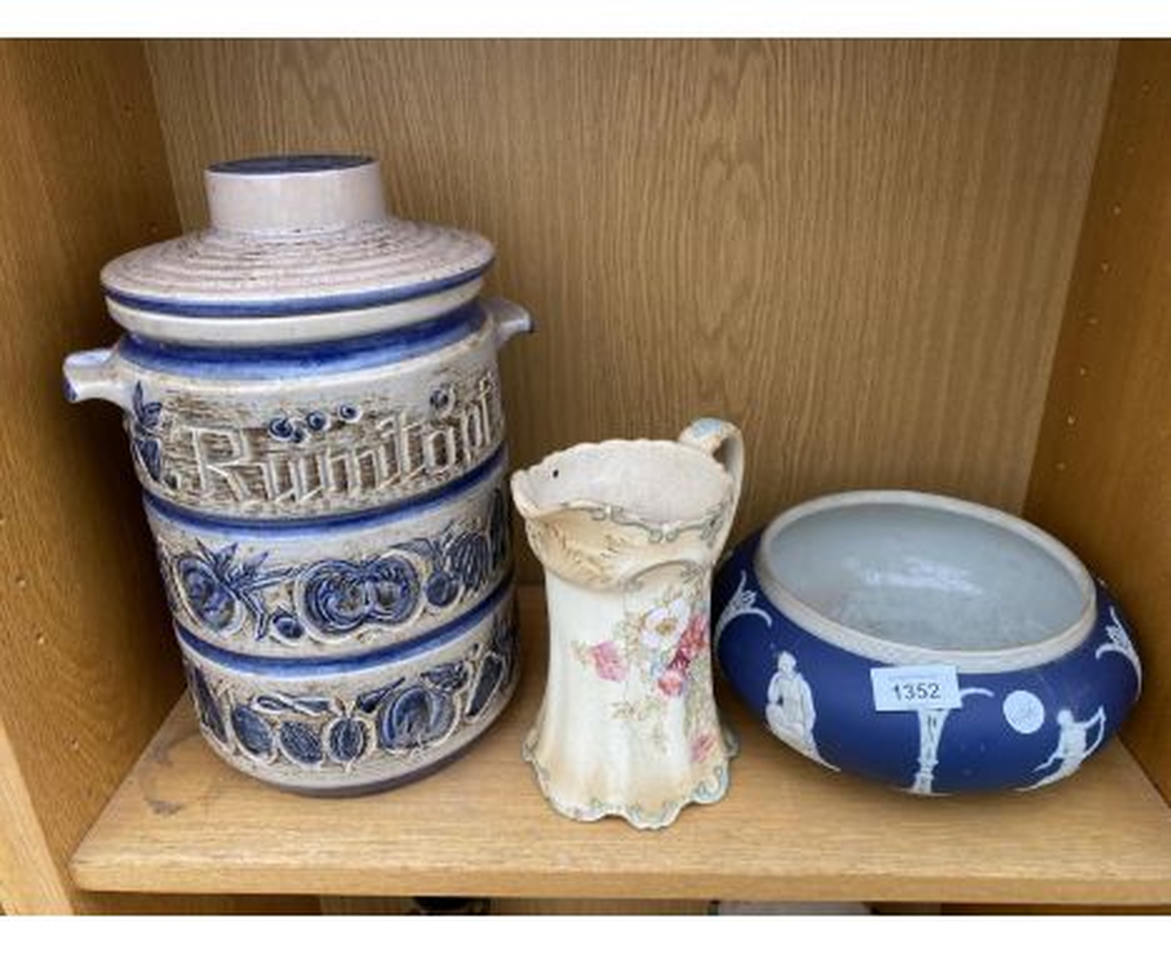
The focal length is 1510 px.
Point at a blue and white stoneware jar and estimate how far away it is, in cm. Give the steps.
Location: (321, 471)
Endpoints: (271, 161), (371, 787)
Size in the image = √((371 − 271)² + (787 − 161)²) = 634 px
Actual size ≈ 30.9 cm
Distance = focal length × actual size ÷ size in the image = 1510 × 30.9 ÷ 634 = 73.6 cm
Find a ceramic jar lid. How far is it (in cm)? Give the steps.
Location: (294, 261)
Endpoints: (103, 281), (484, 241)
Size in the image = √((484 − 103)² + (281 − 241)²) = 383 px
Actual size ≈ 18.1 cm
Distance = focal length × actual size ÷ size in the image = 1510 × 18.1 ÷ 383 = 71.4 cm
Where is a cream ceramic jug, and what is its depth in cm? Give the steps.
Location: (629, 619)
Endpoints: (624, 814), (639, 444)
Size in the image = √((639 − 624)² + (814 − 444)²) = 370 px
Actual size ≈ 19.0 cm
Distance = focal length × actual size ÷ size in the image = 1510 × 19.0 ÷ 370 = 77.5 cm
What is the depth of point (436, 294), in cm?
72.2
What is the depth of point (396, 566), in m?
0.75
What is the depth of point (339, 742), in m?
0.79
